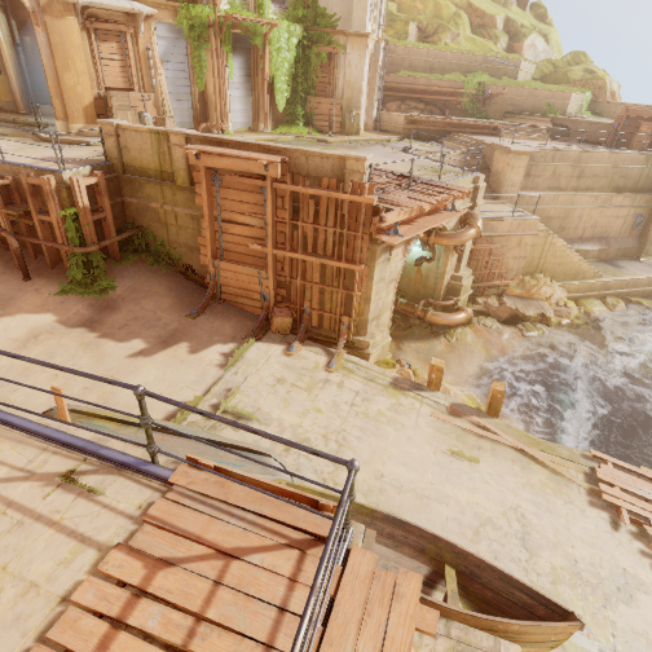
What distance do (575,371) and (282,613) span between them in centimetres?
1792

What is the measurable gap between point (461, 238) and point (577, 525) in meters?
9.50

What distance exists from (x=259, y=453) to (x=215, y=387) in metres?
3.16

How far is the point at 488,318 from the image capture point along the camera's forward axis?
18.9 metres

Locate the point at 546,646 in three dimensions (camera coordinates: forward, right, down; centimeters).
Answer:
(653, 354, 511)

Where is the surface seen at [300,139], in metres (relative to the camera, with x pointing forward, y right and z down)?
(19.74, -1.15, -8.97)

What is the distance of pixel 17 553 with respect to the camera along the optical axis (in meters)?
3.49

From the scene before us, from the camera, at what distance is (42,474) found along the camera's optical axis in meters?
4.12

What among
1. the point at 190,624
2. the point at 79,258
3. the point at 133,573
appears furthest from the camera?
the point at 79,258

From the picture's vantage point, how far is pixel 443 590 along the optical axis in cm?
748

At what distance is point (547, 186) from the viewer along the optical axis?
813 inches

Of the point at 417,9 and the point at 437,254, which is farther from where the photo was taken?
the point at 417,9

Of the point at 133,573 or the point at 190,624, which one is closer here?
the point at 190,624

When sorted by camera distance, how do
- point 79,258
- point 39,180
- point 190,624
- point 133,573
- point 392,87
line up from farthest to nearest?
point 392,87 > point 79,258 > point 39,180 > point 133,573 > point 190,624

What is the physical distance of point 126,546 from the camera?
3.50 metres

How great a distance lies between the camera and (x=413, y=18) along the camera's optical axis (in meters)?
27.6

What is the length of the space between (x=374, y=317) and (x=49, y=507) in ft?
32.3

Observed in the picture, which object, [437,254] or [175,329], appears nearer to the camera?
[175,329]

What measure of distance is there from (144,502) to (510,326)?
723 inches

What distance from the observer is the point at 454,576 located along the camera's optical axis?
24.4ft

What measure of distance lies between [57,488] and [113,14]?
1760cm

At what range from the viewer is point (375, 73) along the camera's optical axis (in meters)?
22.4

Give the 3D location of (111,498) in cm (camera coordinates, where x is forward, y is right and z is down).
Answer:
(392, -194, 157)
